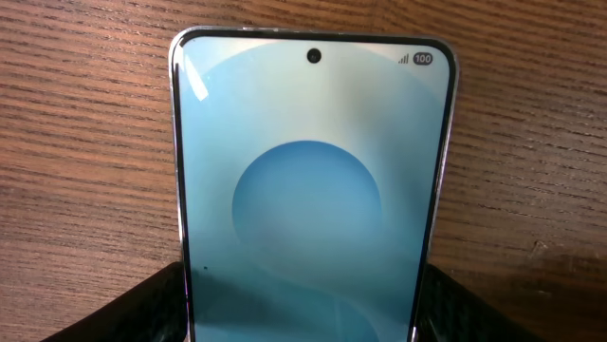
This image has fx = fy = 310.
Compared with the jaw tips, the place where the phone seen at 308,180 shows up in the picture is higher.
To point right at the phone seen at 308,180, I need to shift 0.2 cm right and 3.4 cm up.
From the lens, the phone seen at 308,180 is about 8.1 cm away.
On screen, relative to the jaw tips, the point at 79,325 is lower.
